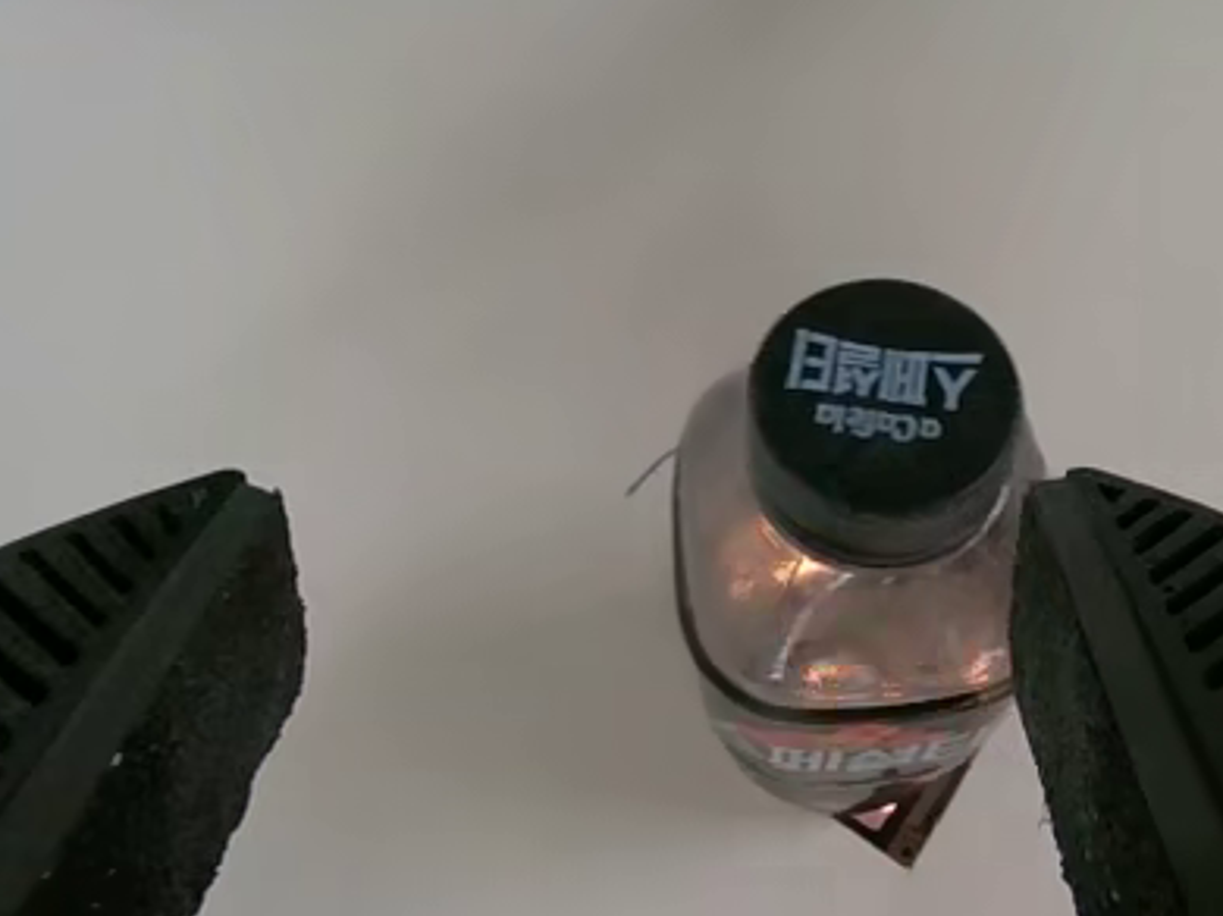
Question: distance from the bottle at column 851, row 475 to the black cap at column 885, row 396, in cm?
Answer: 1.3 centimetres

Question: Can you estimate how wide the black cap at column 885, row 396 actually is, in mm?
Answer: 37 millimetres

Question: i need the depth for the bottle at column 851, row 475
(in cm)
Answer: 16.6 centimetres

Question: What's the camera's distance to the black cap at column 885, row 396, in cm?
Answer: 17.1 centimetres

